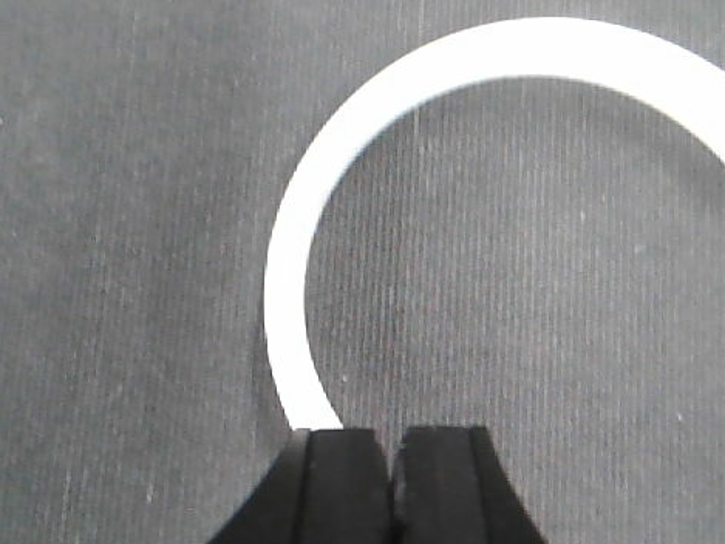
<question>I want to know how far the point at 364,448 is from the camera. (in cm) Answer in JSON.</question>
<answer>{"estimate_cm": 10.3}</answer>
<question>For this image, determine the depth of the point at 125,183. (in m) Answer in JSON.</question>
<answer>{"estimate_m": 0.249}</answer>
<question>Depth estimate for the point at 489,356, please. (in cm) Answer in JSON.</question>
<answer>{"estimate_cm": 23.9}</answer>
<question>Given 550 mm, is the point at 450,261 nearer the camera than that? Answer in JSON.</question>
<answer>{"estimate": true}</answer>
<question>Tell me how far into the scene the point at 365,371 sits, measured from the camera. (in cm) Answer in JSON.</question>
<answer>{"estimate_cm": 24.0}</answer>
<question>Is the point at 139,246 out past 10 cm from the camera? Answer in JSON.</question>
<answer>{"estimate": true}</answer>
